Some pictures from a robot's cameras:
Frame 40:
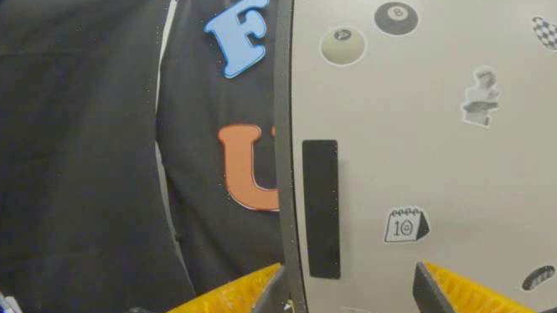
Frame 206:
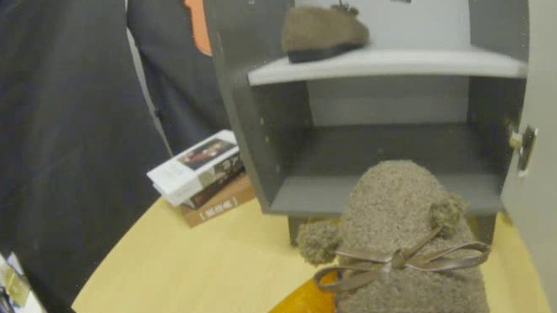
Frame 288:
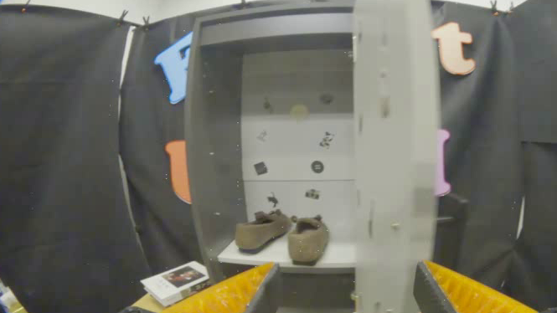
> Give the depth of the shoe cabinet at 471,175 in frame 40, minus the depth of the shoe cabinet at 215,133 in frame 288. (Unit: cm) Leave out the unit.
-44.9
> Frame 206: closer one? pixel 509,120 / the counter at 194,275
pixel 509,120
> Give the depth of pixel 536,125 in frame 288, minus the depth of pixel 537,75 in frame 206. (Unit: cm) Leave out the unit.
57.0
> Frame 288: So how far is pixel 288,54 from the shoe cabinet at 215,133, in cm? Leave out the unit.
33.4
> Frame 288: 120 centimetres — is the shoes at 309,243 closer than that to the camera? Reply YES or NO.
YES
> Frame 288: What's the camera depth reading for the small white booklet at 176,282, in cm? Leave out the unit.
80.2
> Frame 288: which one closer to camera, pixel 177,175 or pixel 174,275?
pixel 174,275
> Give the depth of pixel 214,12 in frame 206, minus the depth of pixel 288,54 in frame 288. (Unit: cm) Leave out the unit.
-48.8
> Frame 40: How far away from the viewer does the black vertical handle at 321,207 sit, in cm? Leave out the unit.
25.2
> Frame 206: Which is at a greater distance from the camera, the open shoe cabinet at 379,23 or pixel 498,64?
open shoe cabinet at 379,23
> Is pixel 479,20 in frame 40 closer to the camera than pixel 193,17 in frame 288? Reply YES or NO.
YES
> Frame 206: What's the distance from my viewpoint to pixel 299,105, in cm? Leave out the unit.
51.6
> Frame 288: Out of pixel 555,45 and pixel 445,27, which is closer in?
pixel 555,45
